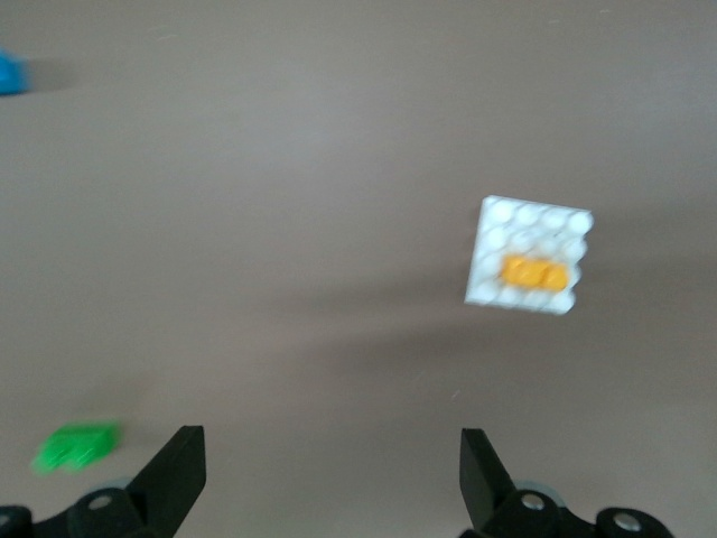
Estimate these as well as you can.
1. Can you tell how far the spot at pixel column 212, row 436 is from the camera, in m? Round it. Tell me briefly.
Approximately 0.55 m.
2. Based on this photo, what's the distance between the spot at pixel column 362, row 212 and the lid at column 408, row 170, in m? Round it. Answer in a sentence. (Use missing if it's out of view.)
missing
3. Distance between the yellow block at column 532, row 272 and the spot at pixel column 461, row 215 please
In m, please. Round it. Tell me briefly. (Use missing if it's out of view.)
Best guess: 0.10 m.
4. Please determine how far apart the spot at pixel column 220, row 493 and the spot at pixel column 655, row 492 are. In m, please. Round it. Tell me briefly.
Straight line: 0.60 m.
